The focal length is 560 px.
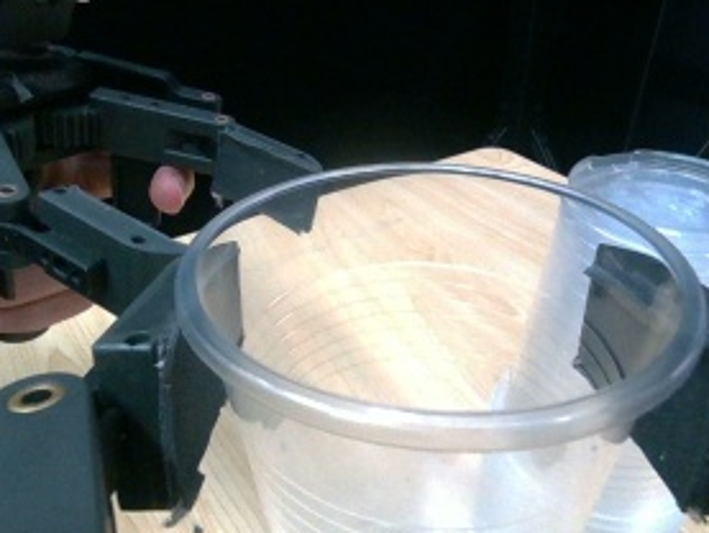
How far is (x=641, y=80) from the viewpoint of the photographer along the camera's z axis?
1.171 m

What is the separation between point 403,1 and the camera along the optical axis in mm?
1031

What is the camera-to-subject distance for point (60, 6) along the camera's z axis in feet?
0.598

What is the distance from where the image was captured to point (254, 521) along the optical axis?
0.873 feet

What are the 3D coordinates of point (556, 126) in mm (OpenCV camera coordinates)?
(505, -349, 1379)

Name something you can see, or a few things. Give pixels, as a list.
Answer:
- single clear plastic cup [431, 439]

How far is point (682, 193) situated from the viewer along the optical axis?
14.0 cm

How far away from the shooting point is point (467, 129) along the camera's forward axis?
4.230 ft

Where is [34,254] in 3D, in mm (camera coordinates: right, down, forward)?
(-76, -3, 133)

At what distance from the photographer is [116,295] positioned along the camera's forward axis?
0.132 meters

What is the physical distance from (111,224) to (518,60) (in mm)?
1327

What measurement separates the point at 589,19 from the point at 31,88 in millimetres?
1307

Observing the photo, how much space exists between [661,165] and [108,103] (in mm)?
174

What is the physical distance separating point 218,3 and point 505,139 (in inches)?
31.39

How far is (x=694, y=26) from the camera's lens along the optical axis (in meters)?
1.137

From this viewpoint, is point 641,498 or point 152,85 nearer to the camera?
point 641,498

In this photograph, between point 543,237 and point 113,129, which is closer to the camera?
point 543,237

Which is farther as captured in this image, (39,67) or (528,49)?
(528,49)
